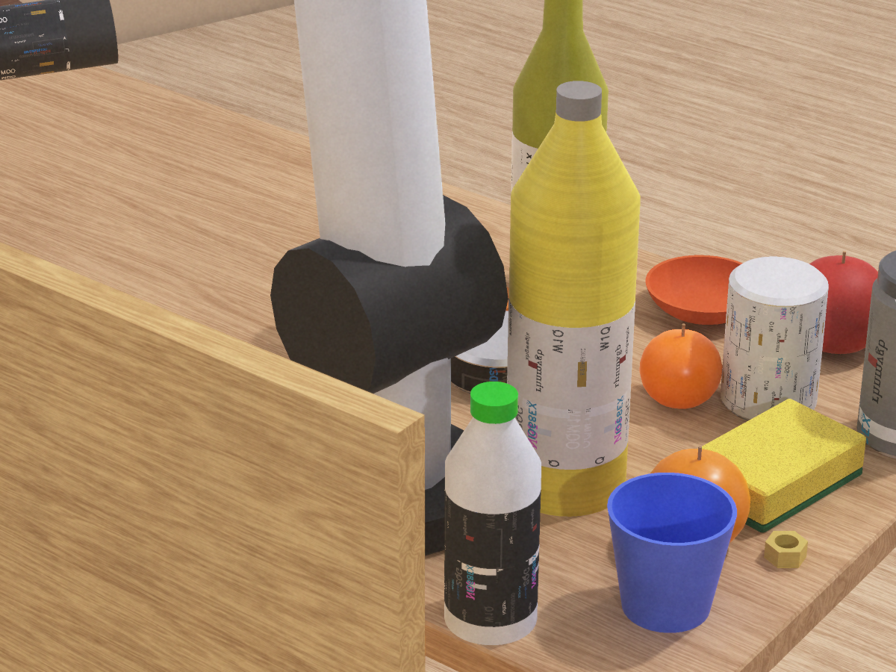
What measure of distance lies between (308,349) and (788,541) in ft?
1.182

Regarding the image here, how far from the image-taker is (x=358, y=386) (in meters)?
1.502

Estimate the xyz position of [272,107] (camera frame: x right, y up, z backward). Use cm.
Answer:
(-30.3, 39.4, -391.8)

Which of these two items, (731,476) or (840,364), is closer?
(731,476)

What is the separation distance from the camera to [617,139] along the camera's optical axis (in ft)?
12.509

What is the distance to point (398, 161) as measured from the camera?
1463 mm

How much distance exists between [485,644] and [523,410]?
184mm

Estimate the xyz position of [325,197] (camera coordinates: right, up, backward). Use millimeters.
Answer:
(-81, 91, -1488)

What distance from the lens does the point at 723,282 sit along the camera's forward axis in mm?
1899

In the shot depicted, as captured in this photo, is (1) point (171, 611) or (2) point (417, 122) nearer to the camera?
(1) point (171, 611)

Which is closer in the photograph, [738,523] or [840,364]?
[738,523]

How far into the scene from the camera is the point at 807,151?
12.385ft

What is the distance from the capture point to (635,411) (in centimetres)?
174.0

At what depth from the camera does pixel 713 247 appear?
11.401 feet

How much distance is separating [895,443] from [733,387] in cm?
13.0

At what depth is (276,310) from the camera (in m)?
1.546

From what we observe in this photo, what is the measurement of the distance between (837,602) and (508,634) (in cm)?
24.7

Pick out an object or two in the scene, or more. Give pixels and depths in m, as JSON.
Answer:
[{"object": "bottle", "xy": [492, 523], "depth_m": 1.440}, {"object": "nut", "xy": [785, 549], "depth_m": 1.560}]
